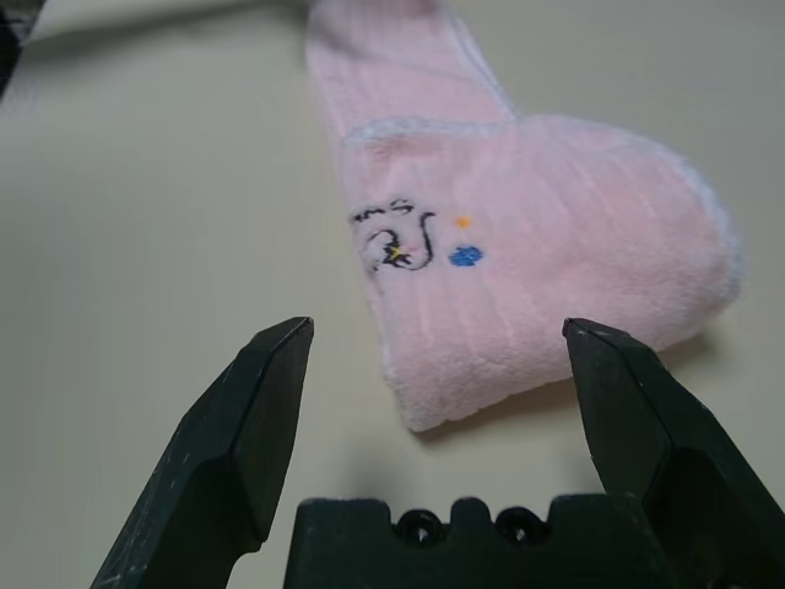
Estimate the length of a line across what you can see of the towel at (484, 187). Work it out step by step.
Physical span ~ 13.0 cm
Endpoints: (348, 220), (658, 145)
Span in pixels = sqrt((658 - 348)**2 + (220 - 145)**2) = 319 px
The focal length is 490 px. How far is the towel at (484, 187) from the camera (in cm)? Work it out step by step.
Depth = focal length * physical span / span in pixels = 490 * 13.0 / 319 = 20.0 cm
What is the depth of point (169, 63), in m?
0.341
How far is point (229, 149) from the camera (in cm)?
27.6
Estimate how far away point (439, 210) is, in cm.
20.3
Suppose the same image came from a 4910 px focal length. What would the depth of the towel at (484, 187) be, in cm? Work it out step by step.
Depth = focal length * physical span / span in pixels = 4910 * 13.0 / 319 = 200.1 cm
